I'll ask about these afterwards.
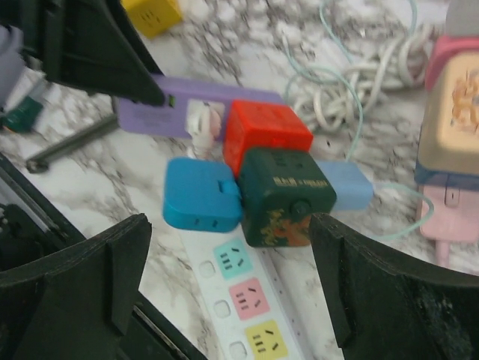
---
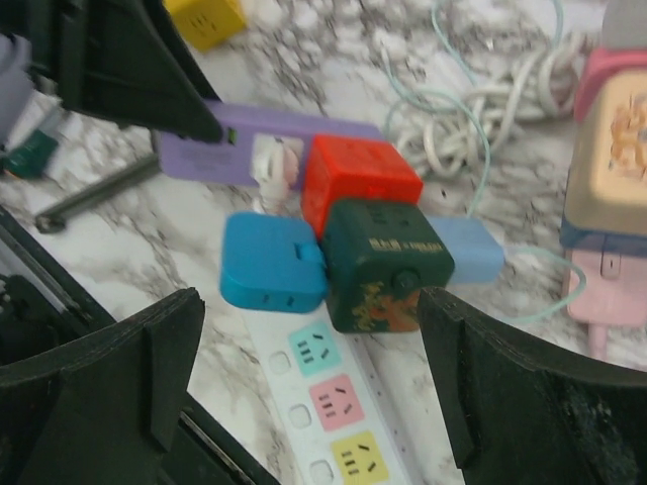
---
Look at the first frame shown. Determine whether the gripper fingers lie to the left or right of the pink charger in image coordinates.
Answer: left
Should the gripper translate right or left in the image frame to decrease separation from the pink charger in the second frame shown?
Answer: right
